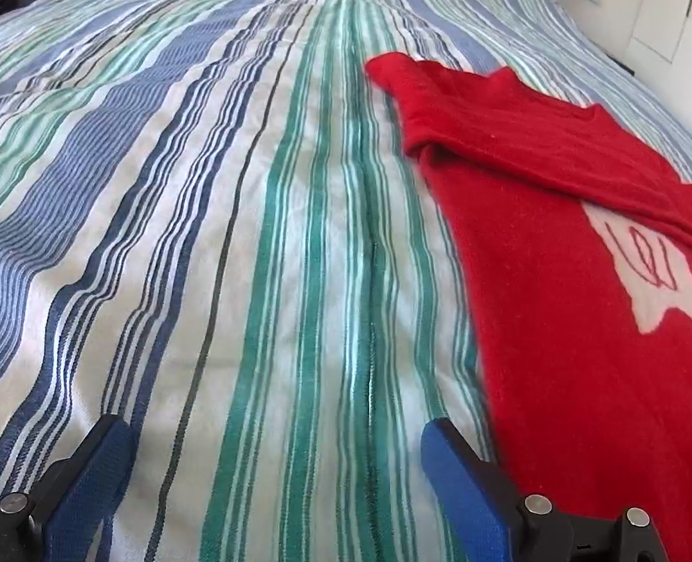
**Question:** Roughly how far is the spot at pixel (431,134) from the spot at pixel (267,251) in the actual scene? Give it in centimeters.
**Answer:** It comes to 12.8 cm.

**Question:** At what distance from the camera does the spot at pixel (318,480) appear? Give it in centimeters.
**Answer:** I'd say 10.6 cm.

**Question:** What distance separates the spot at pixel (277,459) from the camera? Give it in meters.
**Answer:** About 0.108 m from the camera.

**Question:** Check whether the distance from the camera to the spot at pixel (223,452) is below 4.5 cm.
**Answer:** nope

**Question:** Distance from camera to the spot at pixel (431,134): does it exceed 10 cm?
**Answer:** yep

